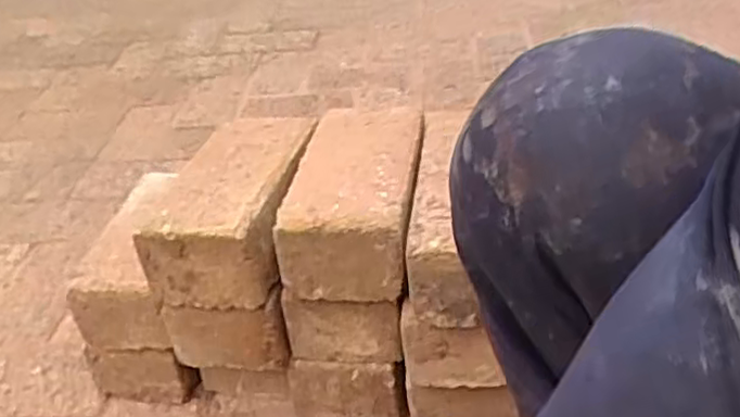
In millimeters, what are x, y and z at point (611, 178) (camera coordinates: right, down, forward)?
(79, -10, 250)

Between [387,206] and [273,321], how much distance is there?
15.3 cm

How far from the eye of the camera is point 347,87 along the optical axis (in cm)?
142.9

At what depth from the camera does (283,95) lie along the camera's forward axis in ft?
4.66

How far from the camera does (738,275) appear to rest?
187 mm

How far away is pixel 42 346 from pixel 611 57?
81.3 centimetres

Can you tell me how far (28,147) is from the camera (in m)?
1.33

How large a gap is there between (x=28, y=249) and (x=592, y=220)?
0.97 meters

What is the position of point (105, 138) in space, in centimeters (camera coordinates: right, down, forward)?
(-46.3, -12.3, 134.5)

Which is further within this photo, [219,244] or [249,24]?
[249,24]

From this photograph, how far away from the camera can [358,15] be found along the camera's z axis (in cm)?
160.9

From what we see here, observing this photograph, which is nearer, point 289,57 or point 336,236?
point 336,236

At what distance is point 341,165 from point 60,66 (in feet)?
3.76

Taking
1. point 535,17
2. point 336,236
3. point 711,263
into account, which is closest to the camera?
point 711,263

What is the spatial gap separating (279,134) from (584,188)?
521 mm

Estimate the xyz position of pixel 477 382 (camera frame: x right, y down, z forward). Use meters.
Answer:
(0.093, 0.151, 0.664)

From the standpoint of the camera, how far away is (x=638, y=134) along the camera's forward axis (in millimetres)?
247

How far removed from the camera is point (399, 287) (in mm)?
626

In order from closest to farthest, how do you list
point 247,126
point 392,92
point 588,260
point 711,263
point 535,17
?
point 711,263 → point 588,260 → point 247,126 → point 392,92 → point 535,17

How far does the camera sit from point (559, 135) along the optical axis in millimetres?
259

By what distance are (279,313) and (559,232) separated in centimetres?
44.5

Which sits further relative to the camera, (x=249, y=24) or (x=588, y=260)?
(x=249, y=24)

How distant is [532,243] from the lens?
27.2 centimetres
